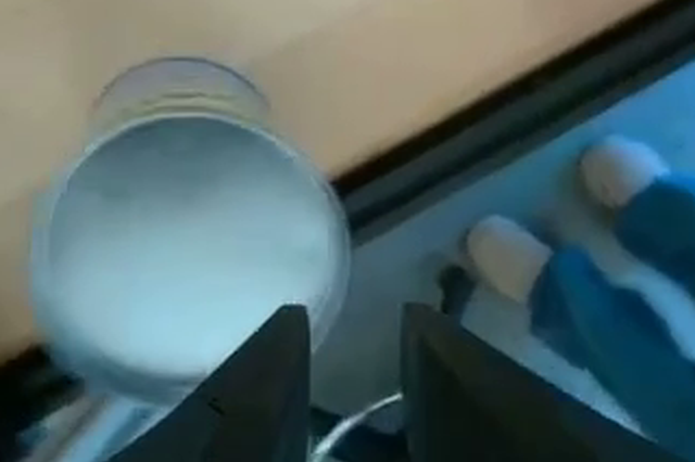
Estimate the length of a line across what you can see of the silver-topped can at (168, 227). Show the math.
Real span ~ 6.3 cm
Edges: (31, 280), (315, 171)
Apparent span = sqrt((315 - 31)**2 + (280 - 171)**2) = 304 px
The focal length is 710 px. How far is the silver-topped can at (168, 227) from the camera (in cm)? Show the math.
Depth = focal length * real span / apparent span = 710 * 6.3 / 304 = 14.7 cm
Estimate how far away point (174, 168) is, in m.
0.142
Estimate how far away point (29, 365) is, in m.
0.249
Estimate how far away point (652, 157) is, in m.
1.095
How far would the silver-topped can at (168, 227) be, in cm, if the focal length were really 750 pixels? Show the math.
Depth = focal length * real span / apparent span = 750 * 6.3 / 304 = 15.5 cm
